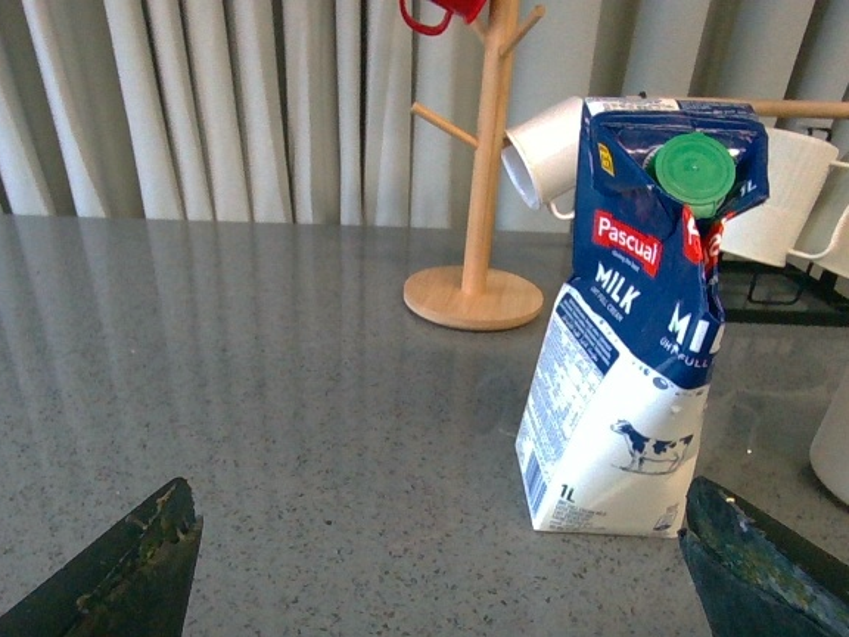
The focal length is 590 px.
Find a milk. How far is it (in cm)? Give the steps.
Position in the image: (640, 317)
Edges: (599, 532), (685, 101)
Span in the image = √((685 - 599)² + (532 - 101)²) = 439 px
True span ≈ 19.6 cm
Depth = focal length · true span / span in the image = 590 · 19.6 / 439 = 26.3 cm
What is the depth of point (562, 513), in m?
0.284
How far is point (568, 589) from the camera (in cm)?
26.6
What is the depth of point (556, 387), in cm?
29.1
